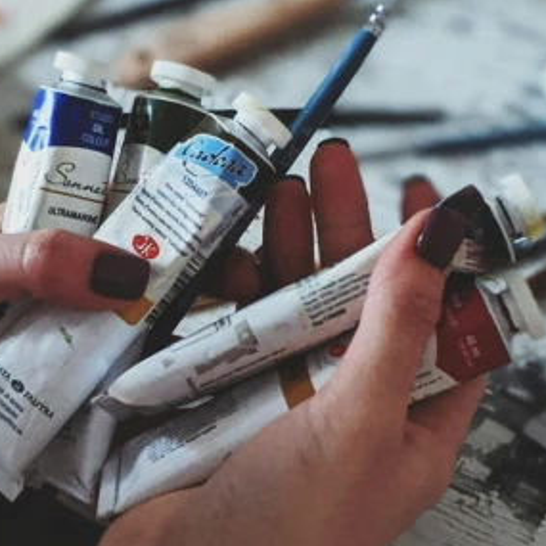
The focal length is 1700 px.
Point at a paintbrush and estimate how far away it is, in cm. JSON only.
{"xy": [317, 110], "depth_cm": 51.0}
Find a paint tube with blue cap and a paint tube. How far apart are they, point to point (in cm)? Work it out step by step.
Paint tube with blue cap: at (98, 340), depth ≈ 47.9 cm
Paint tube: at (301, 378), depth ≈ 48.5 cm
Difference across the image ≈ 5.9 cm
Depth difference = 48.5 - 47.9 = 0.6 cm
Total distance = sqrt(difference across the image^2 + depth difference^2) = sqrt(5.9^2 + 0.6^2) = 5.9 cm
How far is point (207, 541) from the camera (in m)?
0.47
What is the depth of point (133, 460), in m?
0.49
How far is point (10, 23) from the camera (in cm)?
70.7
